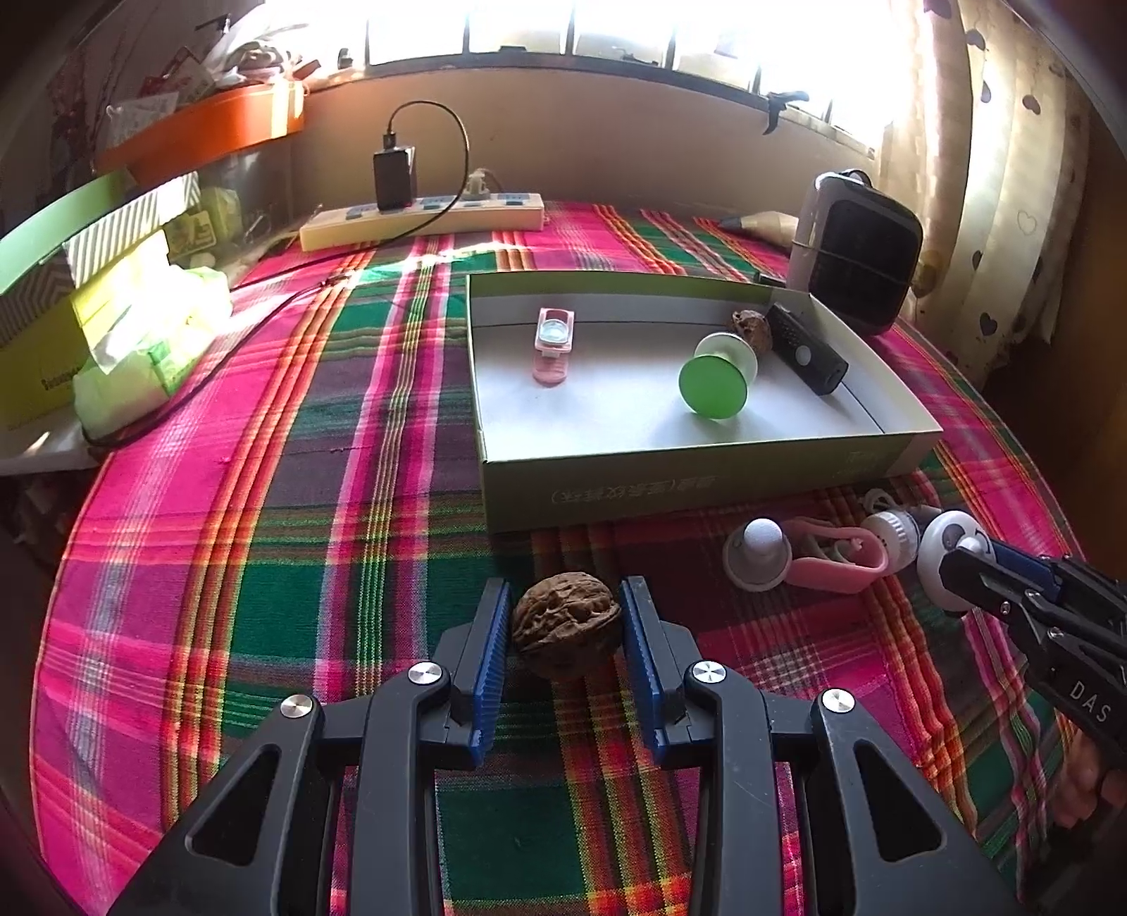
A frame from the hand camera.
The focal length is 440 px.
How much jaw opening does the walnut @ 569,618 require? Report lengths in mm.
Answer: 28 millimetres, roughly.
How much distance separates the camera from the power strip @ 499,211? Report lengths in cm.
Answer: The depth is 35.7 centimetres.
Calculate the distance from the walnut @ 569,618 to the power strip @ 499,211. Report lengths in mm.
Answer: It comes to 391 millimetres.
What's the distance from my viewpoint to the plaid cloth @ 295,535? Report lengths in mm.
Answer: The depth is 142 millimetres.
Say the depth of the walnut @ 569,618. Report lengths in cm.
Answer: The depth is 10.4 centimetres.
